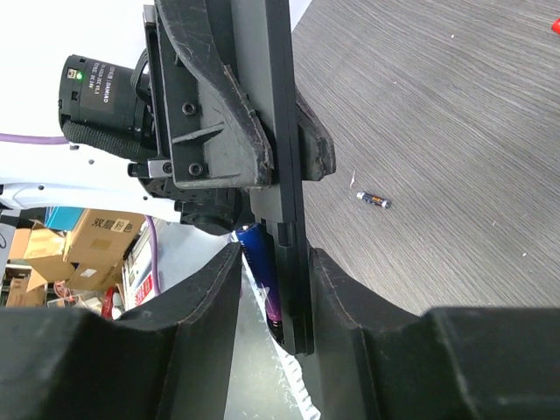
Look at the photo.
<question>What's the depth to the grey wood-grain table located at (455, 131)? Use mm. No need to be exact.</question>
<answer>340 millimeters</answer>
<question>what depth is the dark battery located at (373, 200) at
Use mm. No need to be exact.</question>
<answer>386 millimeters</answer>
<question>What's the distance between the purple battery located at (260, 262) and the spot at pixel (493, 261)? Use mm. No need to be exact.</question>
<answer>245 millimeters</answer>
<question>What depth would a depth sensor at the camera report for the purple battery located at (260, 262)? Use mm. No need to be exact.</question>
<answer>140 millimeters</answer>
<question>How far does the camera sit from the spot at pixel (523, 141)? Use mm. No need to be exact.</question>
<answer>293 millimeters</answer>
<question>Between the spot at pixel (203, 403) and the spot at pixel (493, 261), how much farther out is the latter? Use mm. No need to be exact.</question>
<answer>214 millimeters</answer>
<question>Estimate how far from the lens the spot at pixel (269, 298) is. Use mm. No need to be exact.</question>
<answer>143 millimeters</answer>
